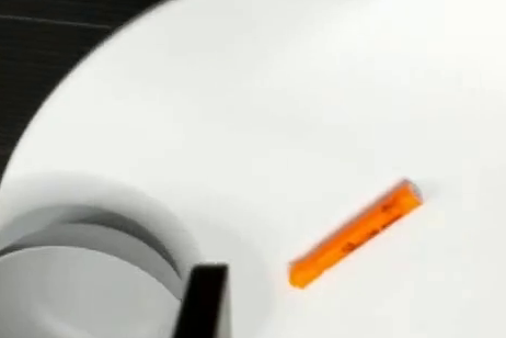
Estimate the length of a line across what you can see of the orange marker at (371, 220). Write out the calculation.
True size ≈ 11.6 cm
Opposite edges: (289, 279), (417, 188)
Size in the image = √((417 − 289)² + (279 − 188)²) = 157 px
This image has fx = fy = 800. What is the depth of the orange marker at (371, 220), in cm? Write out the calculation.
Distance from the camera = focal length × true size ÷ size in the image = 800 × 11.6 ÷ 157 = 59.1 cm
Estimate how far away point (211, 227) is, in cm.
59.6
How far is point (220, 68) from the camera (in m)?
0.525
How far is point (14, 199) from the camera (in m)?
0.584
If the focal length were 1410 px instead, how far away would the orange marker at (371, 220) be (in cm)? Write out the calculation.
Distance from the camera = focal length × true size ÷ size in the image = 1410 × 11.6 ÷ 157 = 104.2 cm
